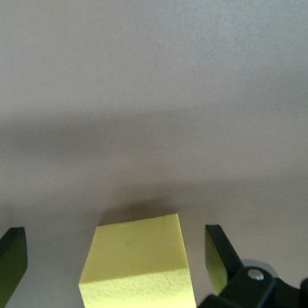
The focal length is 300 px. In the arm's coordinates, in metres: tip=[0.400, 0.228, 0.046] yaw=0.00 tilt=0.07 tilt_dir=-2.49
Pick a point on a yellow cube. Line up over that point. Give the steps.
Yellow cube: pixel (136, 261)
Spot straight below the gripper: (124, 193)
Offset right in the image ≈ 0.011 m
Offset up in the image ≈ -0.023 m
Image right, in the arm's axes = (cos(yaw), sin(yaw)) = (cos(0.00), sin(0.00)) = (1.000, 0.000)
Image up, in the arm's axes = (-sin(yaw), cos(yaw)) = (0.000, 1.000)
Move = offset right · image right + offset up · image up = 0.011 · (1.000, 0.000) + (-0.023) · (0.000, 1.000) = (0.011, -0.023) m
Target = tip + move = (0.400, 0.228) + (0.011, -0.023) = (0.411, 0.205) m
Length of the move = √(0.011² + (-0.023)²) = 0.025 m
Lined up to begin with (within 0.02 m)? 0.025 ≥ 0.02, so no
